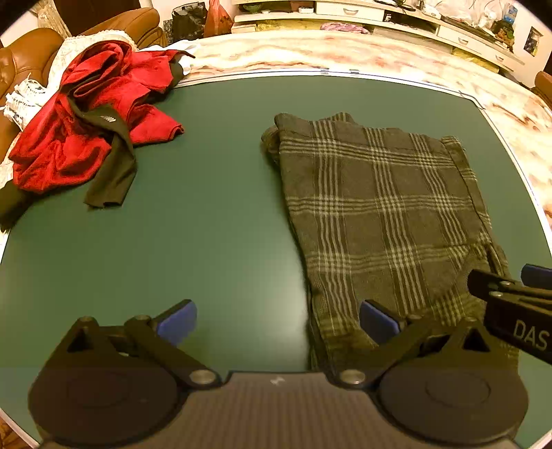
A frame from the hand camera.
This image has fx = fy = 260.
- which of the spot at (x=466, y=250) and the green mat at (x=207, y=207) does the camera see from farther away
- the green mat at (x=207, y=207)
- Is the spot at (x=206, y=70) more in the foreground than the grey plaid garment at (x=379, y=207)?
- nope
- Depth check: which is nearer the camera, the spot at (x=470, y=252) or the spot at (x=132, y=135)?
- the spot at (x=470, y=252)
